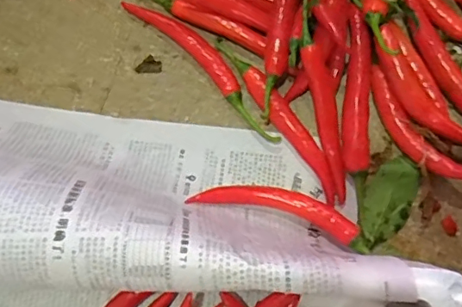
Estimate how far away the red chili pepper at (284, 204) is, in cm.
43.9
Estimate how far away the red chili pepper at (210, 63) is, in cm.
48.0
